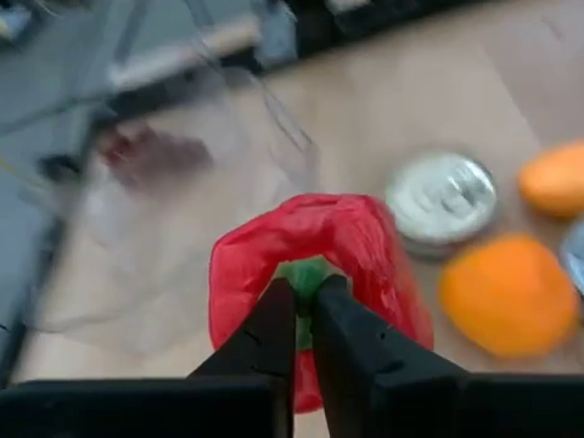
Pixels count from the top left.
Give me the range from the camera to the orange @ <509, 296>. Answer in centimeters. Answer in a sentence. Looking through the camera, the orange @ <509, 296> is about 22.3 cm away.
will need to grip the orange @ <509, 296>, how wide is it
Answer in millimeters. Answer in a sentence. To fit around the orange @ <509, 296>, the fingers should spread 66 mm.
